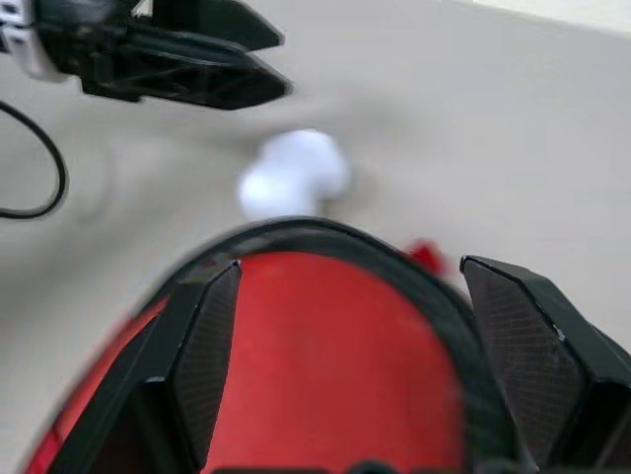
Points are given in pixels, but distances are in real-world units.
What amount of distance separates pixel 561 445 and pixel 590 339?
1.8 centimetres

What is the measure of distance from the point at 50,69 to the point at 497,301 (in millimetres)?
206

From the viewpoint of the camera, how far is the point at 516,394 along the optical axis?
7.7cm

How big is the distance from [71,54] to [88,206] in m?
0.137

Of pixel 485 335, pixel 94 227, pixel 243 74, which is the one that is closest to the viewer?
pixel 485 335

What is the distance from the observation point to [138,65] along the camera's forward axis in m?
0.178

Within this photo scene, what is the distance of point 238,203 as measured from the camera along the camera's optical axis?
0.266m

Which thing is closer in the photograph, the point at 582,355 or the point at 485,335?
the point at 582,355

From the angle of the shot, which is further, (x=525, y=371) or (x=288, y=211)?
(x=288, y=211)

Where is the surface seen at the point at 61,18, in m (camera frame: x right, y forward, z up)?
(-0.107, 0.165, 0.094)

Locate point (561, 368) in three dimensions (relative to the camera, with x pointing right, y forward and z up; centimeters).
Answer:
(4.2, 6.4, -2.2)

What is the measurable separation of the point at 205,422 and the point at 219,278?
29 mm

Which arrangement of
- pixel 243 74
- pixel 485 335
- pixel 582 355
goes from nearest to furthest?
1. pixel 582 355
2. pixel 485 335
3. pixel 243 74

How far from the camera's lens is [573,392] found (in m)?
0.061

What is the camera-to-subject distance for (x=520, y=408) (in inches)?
2.97

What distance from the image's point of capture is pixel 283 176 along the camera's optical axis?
246 millimetres

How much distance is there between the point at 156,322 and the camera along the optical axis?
0.232 ft

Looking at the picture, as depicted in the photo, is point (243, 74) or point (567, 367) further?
point (243, 74)

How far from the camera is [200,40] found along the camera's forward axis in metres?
0.182

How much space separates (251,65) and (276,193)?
7.9 centimetres

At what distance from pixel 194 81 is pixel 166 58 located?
0.016 meters

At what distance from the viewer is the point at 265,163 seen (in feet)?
0.834

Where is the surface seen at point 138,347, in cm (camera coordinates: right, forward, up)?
(-3.0, 6.6, -1.9)
